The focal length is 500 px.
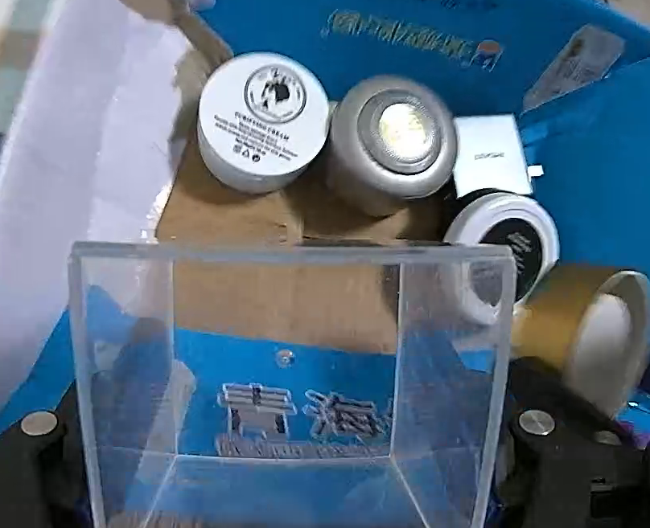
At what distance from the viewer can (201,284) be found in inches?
10.06

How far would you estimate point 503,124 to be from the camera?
27.9 cm

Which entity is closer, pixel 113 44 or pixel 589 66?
pixel 113 44

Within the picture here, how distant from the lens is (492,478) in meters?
0.080

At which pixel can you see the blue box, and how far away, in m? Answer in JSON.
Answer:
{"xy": [586, 148], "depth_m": 0.285}

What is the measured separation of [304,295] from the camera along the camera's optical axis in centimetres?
27.1

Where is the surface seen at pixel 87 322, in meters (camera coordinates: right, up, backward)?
(-0.038, -0.011, -0.074)

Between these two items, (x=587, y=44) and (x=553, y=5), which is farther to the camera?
(x=587, y=44)

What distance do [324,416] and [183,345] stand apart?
0.254 ft

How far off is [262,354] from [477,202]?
5.30 inches

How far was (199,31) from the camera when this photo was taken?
0.243 meters

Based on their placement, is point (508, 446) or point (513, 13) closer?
point (508, 446)

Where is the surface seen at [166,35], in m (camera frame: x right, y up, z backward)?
(-0.084, 0.121, -0.234)

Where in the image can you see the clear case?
[289, 421]

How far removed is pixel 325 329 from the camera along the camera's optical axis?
0.890ft

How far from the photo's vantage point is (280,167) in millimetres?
237

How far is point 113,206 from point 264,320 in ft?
0.325

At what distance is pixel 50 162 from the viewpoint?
0.560 feet

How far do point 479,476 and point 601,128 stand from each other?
27.7 cm
